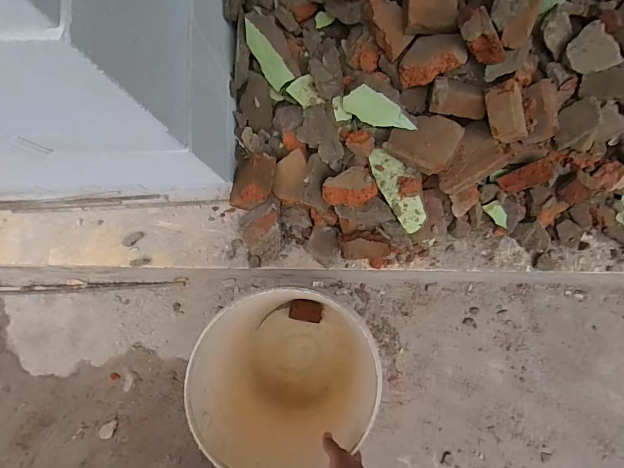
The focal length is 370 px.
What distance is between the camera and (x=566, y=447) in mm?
910

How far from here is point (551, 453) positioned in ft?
2.994

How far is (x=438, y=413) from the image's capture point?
937mm

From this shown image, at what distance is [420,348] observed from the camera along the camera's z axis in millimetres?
957

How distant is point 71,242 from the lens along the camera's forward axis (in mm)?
884

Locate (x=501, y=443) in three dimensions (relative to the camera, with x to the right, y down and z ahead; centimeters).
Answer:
(49.3, 54.5, 92.2)

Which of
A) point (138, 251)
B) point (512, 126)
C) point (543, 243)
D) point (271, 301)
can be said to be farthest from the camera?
point (271, 301)

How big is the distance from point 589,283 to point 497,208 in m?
0.372

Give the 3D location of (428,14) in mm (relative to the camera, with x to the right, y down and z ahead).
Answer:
(205, -383, 634)

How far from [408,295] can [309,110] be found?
525 millimetres

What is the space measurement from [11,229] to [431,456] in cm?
112.7

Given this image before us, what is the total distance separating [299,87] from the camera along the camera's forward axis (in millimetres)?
787

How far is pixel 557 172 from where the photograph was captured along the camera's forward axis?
74.7 cm

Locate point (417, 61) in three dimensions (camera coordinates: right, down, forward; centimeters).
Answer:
(19.4, -31.6, 66.4)

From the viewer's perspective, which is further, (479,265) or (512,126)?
(479,265)

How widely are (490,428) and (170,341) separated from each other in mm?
853

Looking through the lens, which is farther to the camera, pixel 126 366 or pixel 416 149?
pixel 126 366

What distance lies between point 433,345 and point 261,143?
2.179 feet

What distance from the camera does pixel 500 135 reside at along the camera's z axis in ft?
2.078

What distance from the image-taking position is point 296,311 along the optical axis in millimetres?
930

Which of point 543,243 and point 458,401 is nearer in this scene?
point 543,243

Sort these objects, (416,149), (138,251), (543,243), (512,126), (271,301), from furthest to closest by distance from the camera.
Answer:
(271,301)
(138,251)
(543,243)
(416,149)
(512,126)

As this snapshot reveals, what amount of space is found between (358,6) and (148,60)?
1.427ft
